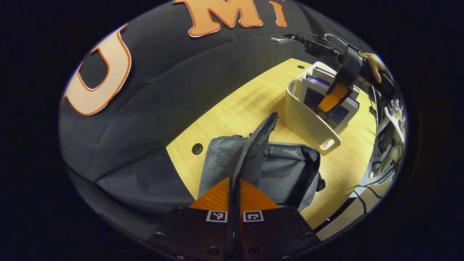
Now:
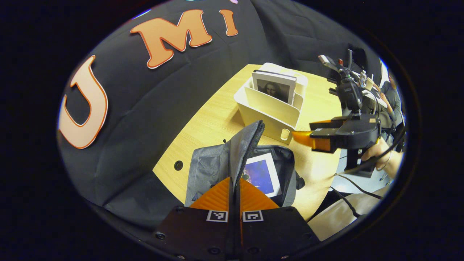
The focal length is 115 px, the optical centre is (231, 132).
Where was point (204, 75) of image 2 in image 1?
[248, 58]
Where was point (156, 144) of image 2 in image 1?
[178, 120]
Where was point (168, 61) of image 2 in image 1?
[213, 33]
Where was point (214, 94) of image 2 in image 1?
[253, 79]
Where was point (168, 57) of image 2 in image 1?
[214, 29]
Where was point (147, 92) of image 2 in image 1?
[181, 61]
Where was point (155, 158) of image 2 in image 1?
[172, 135]
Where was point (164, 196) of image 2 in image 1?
[170, 177]
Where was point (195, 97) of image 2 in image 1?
[233, 78]
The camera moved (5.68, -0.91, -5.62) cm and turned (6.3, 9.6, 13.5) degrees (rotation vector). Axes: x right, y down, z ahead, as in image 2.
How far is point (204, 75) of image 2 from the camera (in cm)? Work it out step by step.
In image 1: (248, 58)
Lens distortion: too large to triangulate
Depth ~ 55.1 cm
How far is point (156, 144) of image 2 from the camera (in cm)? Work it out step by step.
In image 1: (178, 120)
Lens distortion: too large to triangulate
Depth ~ 48.5 cm
